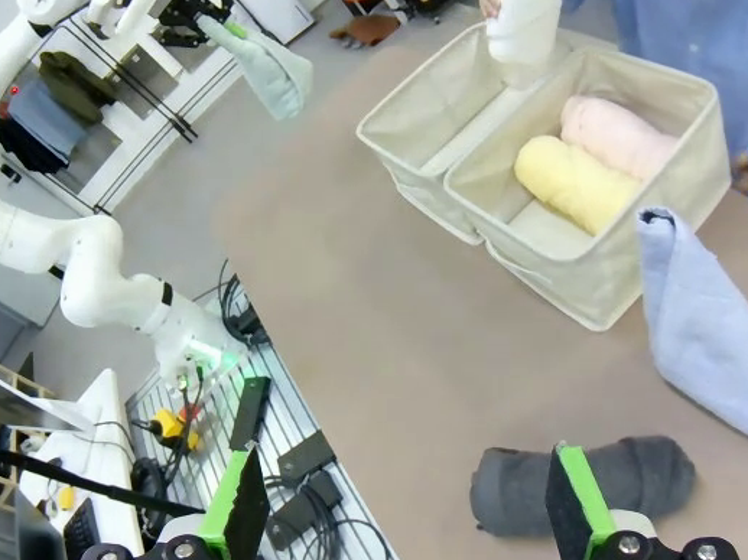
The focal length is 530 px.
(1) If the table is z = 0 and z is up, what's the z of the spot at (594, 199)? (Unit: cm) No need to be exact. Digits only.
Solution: 7
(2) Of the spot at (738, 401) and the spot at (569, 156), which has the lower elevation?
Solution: spot at (738, 401)
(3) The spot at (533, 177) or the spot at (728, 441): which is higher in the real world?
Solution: spot at (533, 177)
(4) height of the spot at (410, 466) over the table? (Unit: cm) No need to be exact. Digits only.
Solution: 0
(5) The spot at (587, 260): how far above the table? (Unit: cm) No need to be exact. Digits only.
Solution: 13
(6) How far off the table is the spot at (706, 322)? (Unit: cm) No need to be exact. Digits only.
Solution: 11
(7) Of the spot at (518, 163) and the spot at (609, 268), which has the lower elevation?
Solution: spot at (518, 163)
